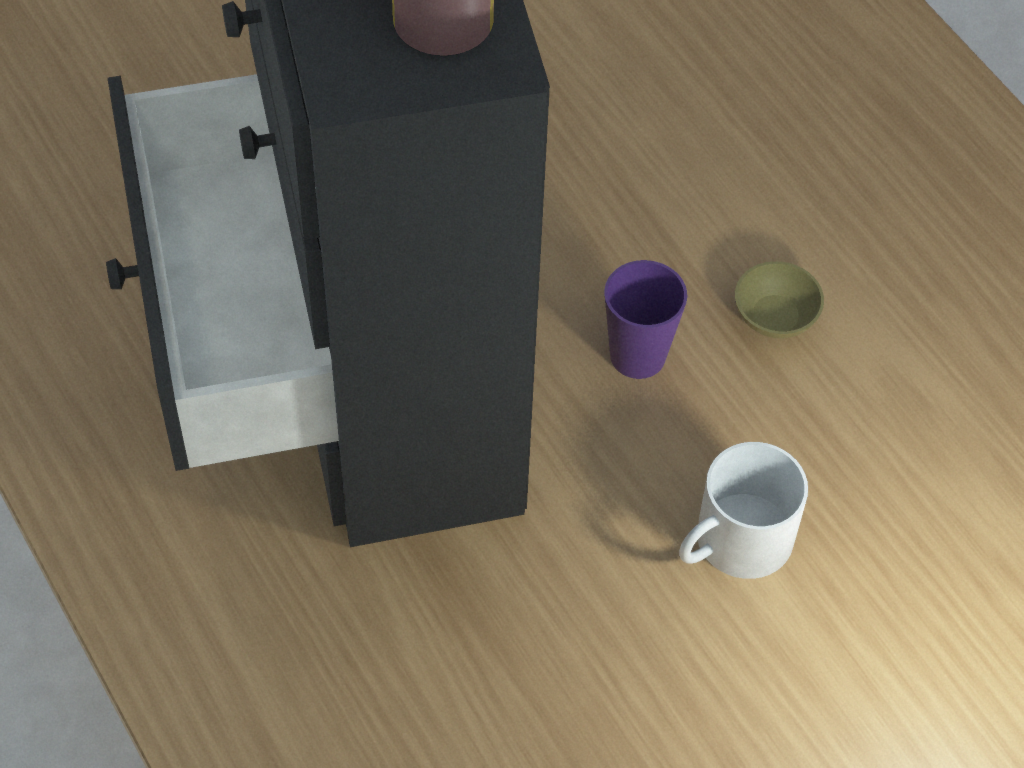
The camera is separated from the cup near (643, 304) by 2.0 metres.
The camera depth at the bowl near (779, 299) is 2.1 metres.
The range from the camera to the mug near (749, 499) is 1.9 metres.
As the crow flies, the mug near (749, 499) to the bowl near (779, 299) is 0.2 metres.
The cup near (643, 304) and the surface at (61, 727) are 1.1 metres apart.
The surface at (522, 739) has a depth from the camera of 1.8 metres.
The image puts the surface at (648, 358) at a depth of 2.0 metres.
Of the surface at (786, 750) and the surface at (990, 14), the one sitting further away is the surface at (990, 14).
